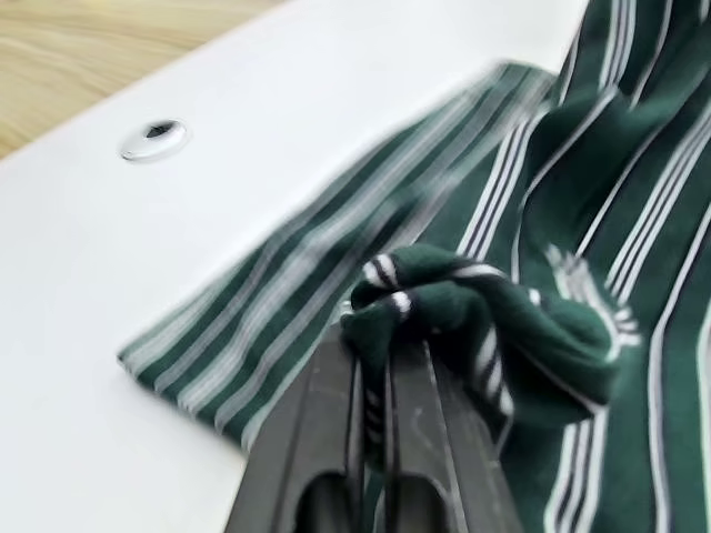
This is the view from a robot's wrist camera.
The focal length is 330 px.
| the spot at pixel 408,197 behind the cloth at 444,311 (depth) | 12.9 cm |
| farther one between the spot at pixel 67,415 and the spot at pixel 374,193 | the spot at pixel 374,193 |
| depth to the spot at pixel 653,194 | 17.2 cm |
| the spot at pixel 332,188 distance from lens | 22.0 cm |
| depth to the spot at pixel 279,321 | 16.5 cm |
